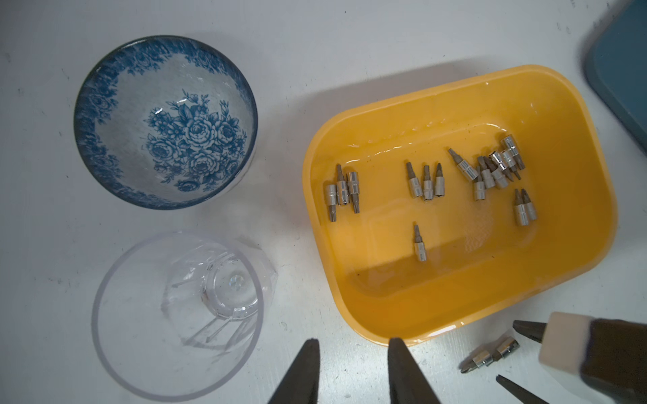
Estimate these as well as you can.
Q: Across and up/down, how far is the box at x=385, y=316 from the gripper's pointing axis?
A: 4.3 centimeters right; 7.3 centimeters down
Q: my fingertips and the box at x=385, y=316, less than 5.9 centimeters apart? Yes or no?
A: No
